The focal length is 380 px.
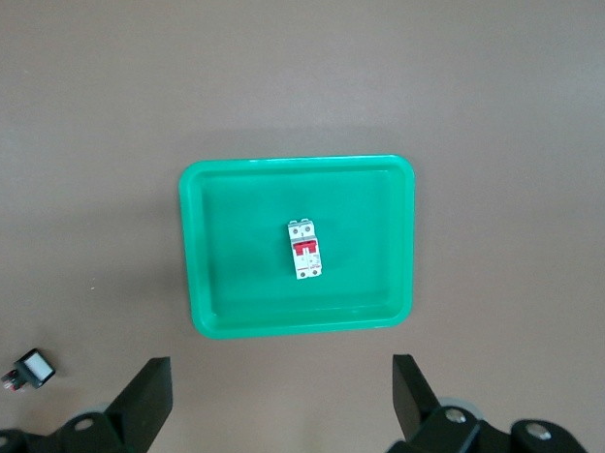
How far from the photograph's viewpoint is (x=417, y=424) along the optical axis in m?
0.114

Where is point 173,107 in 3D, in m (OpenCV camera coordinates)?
(-0.179, -0.164, 0.518)

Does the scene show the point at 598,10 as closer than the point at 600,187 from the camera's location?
Yes

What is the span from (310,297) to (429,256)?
0.653 feet

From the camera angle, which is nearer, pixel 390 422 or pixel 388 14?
pixel 388 14

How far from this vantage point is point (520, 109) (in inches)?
21.84

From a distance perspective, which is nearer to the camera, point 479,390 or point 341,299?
point 341,299

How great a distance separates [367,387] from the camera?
0.626 metres

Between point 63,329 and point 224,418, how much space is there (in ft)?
0.945

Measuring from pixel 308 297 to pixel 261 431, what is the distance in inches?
9.80

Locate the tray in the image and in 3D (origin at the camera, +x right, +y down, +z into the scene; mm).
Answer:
(227, 205), at (-110, -30, 550)

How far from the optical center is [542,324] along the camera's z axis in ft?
2.064

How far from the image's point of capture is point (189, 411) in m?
0.610

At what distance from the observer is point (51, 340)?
569 millimetres

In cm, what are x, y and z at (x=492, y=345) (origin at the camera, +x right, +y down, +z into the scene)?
(32.2, 20.2, 62.9)

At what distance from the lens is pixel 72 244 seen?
1.785ft

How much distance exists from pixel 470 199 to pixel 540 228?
132 mm

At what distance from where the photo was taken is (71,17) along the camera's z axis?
487 millimetres
